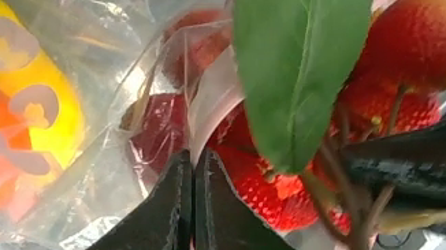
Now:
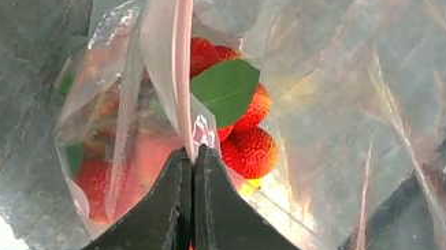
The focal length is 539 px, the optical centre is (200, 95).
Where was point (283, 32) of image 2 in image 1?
hidden
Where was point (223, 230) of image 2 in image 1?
on the gripper
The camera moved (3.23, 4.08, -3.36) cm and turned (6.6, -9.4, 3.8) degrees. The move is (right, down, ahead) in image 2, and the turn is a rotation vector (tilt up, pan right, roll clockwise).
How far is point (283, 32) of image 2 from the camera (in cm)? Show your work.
Same point in image 1: hidden, so can't triangulate
Depth ≈ 45.7 cm
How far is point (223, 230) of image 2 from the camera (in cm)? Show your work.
Same point in image 1: it moves with the camera, so can't triangulate
Depth ≈ 9.2 cm
